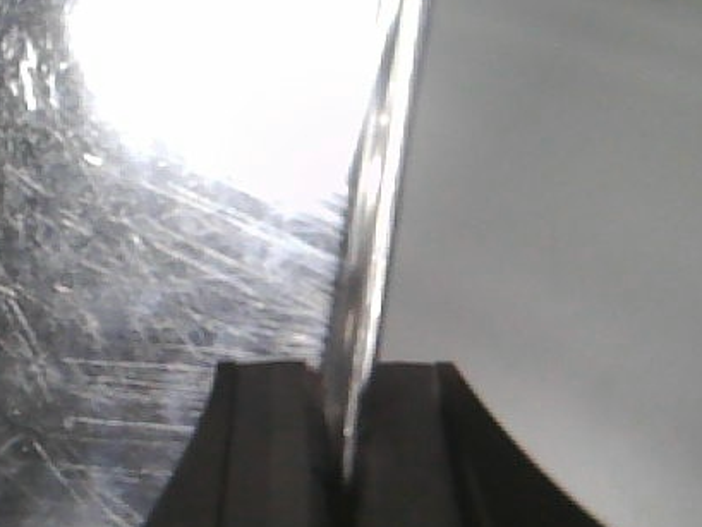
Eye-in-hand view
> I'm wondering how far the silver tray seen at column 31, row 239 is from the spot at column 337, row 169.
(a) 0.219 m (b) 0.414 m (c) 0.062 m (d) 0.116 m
(c)
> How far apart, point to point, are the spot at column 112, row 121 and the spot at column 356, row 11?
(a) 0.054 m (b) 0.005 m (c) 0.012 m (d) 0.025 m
(a)
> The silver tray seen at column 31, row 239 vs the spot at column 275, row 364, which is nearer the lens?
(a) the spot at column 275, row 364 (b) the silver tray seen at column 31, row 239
(a)
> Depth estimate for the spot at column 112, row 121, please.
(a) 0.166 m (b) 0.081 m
(a)
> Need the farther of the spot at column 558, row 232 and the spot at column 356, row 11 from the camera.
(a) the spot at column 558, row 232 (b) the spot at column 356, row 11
(a)
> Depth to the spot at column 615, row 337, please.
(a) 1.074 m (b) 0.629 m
(a)
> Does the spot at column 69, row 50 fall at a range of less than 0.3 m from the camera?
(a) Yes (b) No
(a)
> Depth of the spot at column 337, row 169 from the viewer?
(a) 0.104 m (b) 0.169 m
(b)
